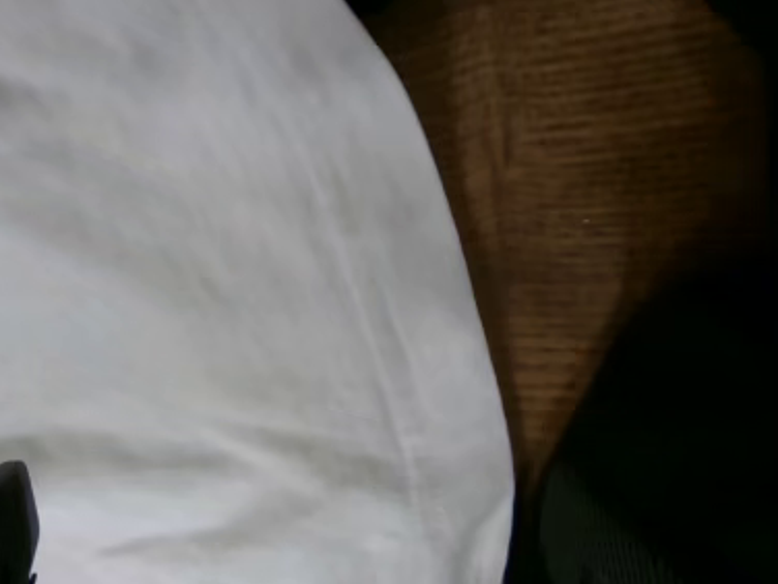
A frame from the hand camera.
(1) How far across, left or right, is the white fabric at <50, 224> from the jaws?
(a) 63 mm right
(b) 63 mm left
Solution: b
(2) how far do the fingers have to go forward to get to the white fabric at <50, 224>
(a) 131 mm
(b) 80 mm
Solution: b
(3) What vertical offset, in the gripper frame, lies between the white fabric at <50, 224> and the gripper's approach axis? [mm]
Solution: 8 mm up
